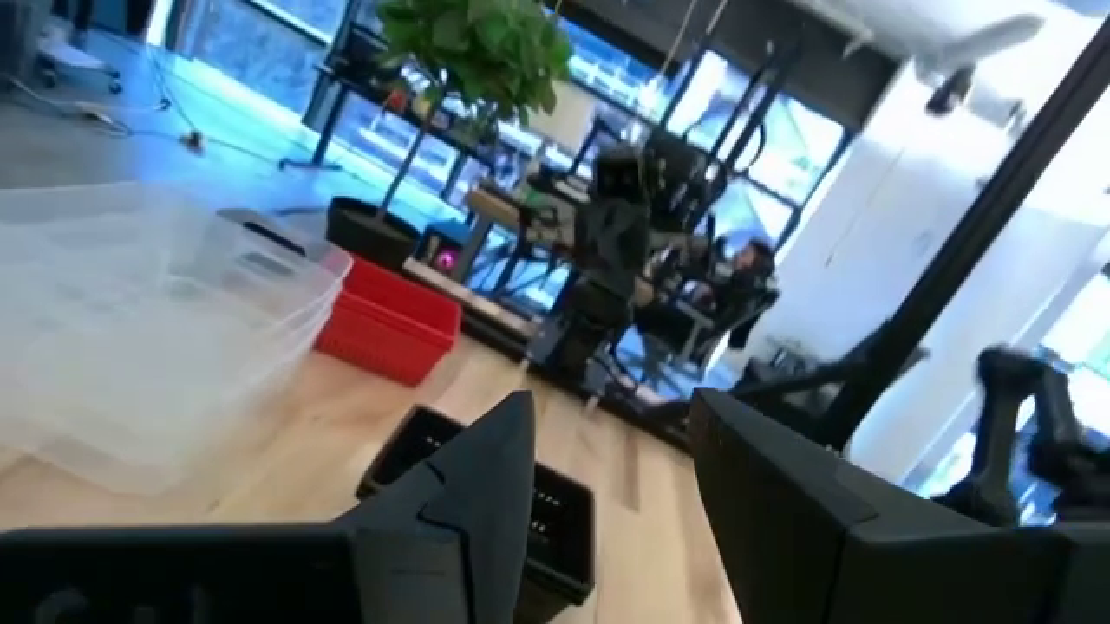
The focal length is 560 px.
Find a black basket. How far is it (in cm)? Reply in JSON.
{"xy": [557, 586], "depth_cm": 33.8}
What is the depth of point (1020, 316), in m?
3.17
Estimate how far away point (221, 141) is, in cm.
403.7
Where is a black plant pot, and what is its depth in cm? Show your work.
Location: (378, 236)
Endpoints: (329, 211), (411, 252)
Size in the image = sqrt((411 - 329)^2 + (252 - 211)^2) = 92 px
True size ≈ 10.8 cm
Depth = focal length * true size / size in the image = 560 * 10.8 / 92 = 65.7 cm
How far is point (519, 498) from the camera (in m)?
0.09
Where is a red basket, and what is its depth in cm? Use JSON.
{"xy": [391, 330], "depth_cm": 56.1}
